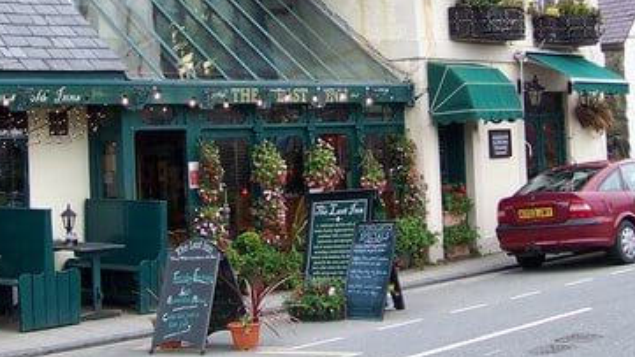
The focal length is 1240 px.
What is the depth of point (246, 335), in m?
12.27
